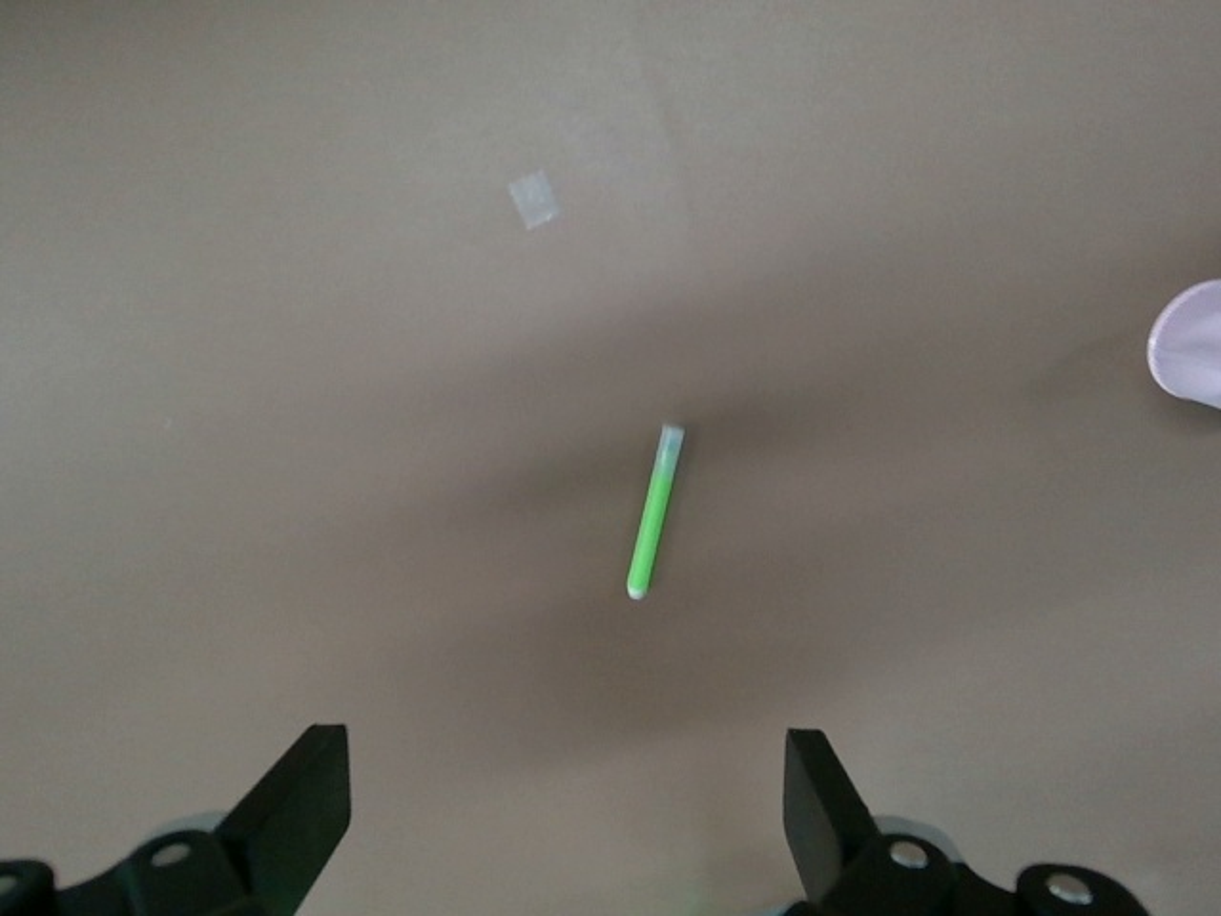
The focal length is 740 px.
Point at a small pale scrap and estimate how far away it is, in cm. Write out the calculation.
Location: (531, 191)
Edges: (524, 176), (544, 221)
Size in pixels = sqrt((544 - 524)^2 + (221 - 176)^2) = 49 px
Real size ≈ 3.0 cm
Depth = focal length * real size / size in pixels = 740 * 3.0 / 49 = 45.3 cm
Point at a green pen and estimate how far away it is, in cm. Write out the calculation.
Location: (672, 434)
Edges: (634, 598), (674, 425)
Size in pixels = sqrt((674 - 634)^2 + (598 - 425)^2) = 178 px
Real size ≈ 13.4 cm
Depth = focal length * real size / size in pixels = 740 * 13.4 / 178 = 55.7 cm
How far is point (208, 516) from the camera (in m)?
0.542
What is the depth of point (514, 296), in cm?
49.1
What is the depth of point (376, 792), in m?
0.623
